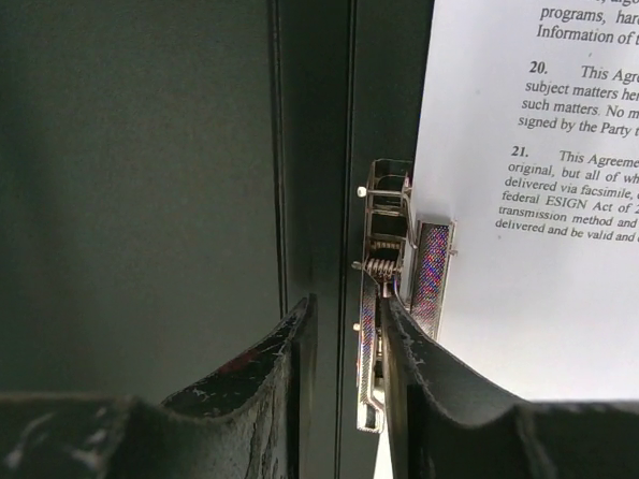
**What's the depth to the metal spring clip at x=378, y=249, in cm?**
14.4 cm

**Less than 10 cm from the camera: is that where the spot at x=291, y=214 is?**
No

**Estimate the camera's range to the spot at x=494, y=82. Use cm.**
11.6 cm

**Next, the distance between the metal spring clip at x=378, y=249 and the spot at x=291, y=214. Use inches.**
1.1 in

